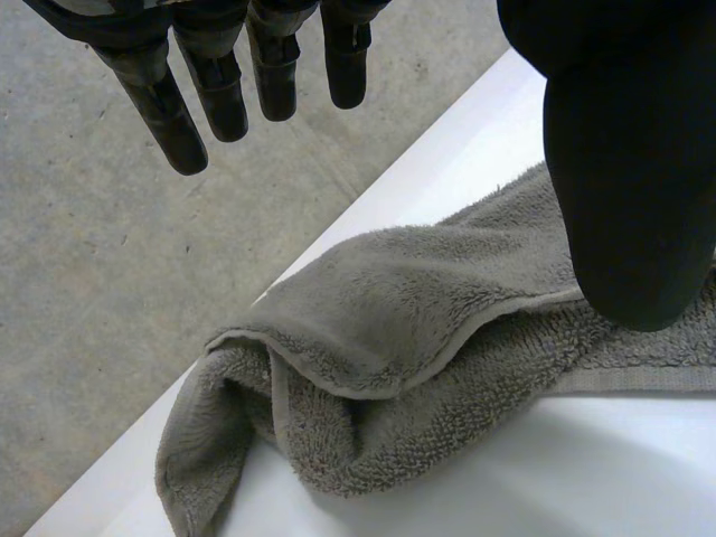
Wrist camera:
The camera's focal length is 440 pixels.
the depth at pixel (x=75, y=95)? around 44.7 cm
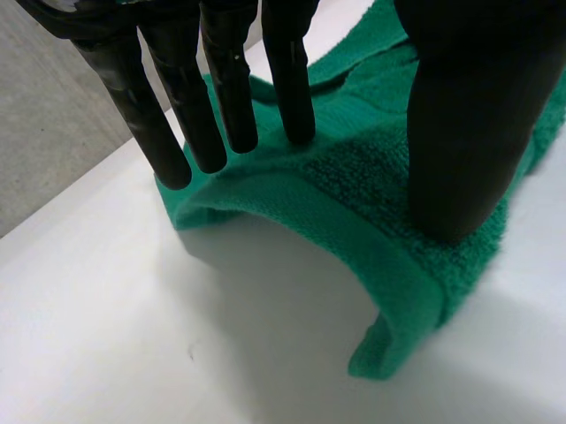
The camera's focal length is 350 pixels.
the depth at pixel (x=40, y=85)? around 52.0 cm
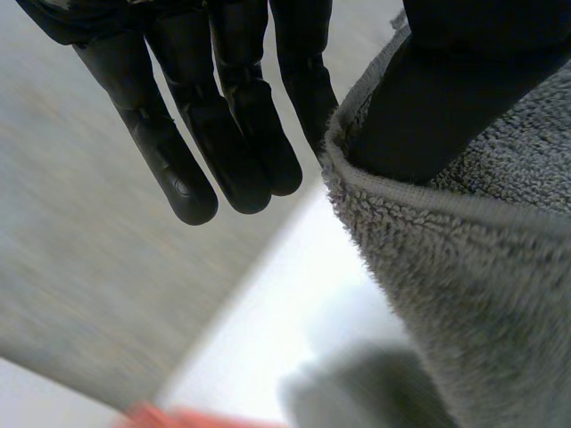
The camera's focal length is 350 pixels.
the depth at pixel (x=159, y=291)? around 56.4 cm
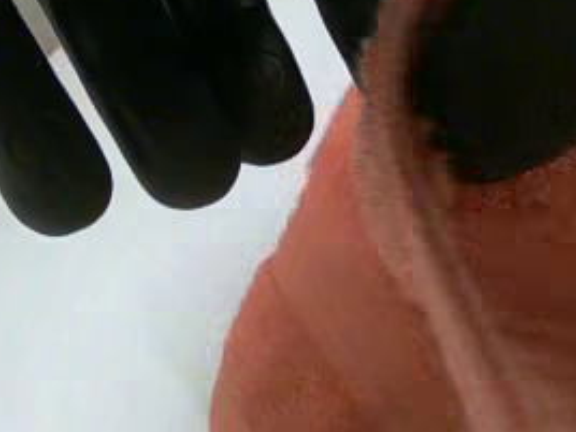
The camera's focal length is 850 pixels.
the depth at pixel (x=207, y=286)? around 33.9 cm
